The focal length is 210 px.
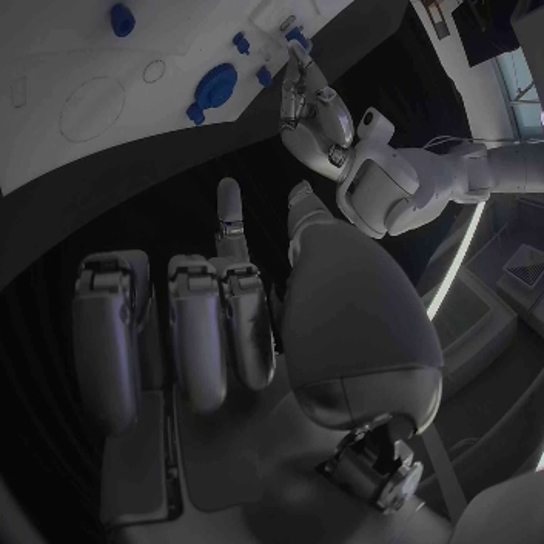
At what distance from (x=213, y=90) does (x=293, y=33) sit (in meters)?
0.122

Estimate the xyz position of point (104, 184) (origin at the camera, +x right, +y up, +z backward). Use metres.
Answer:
(-0.227, 0.086, -0.212)

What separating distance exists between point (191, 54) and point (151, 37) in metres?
0.069

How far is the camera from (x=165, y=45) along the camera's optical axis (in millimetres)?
102

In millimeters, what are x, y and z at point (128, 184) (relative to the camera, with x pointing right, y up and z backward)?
(-228, 104, -268)

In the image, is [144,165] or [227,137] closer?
[144,165]

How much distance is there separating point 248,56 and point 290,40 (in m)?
0.057

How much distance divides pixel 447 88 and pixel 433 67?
0.179 metres

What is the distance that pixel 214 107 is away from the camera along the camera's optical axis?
0.749 ft

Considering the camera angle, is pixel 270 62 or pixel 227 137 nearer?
pixel 270 62

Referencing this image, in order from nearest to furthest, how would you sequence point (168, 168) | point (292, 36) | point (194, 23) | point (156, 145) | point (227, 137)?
1. point (194, 23)
2. point (292, 36)
3. point (156, 145)
4. point (168, 168)
5. point (227, 137)

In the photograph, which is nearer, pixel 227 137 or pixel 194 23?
pixel 194 23

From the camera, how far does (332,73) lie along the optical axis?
49.0 cm

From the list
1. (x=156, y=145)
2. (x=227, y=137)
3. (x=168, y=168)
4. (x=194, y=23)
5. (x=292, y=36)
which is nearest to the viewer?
(x=194, y=23)

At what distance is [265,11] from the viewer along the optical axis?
0.449 feet

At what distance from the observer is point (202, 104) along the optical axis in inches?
8.40

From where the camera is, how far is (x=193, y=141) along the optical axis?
1.062ft

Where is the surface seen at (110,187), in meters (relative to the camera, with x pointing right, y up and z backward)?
(-0.232, 0.088, -0.231)

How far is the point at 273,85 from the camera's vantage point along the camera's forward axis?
342 millimetres

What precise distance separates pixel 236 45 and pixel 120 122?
0.140m

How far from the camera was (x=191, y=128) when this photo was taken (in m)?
0.280

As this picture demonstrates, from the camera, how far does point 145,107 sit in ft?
0.529

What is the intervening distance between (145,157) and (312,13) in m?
0.285
